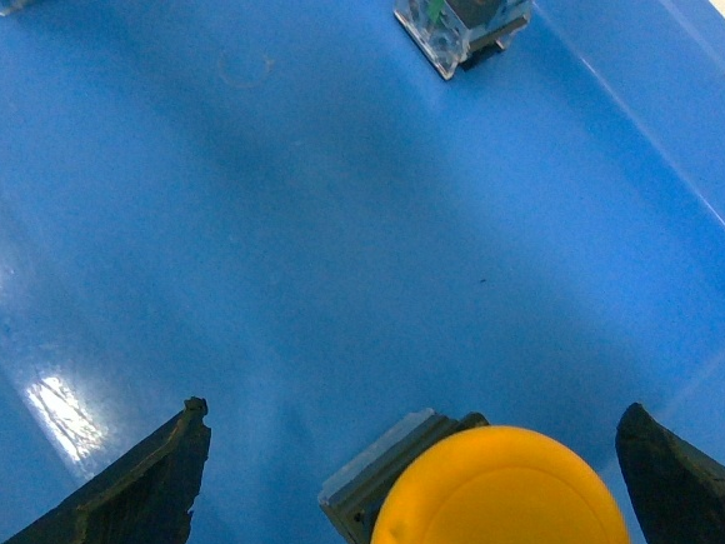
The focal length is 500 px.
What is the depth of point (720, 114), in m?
0.162
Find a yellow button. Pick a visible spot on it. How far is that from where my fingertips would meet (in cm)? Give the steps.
Where the fingertips would meet: at (412, 422), depth ~ 10.1 cm
Yellow button: at (499, 513), depth ~ 6.9 cm
Ahead = object depth - fingertip depth = 6.9 - 10.1 = -3.2 cm
Right of the fingertips ~ 0.9 cm
Down from the fingertips ~ 0.6 cm
Straight-line distance = sqrt(ahead**2 + right**2 + down**2) = sqrt((-3.2)**2 + 0.9**2 + 0.6**2) = 3.4 cm
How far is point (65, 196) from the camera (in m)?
0.142
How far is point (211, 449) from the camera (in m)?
0.132
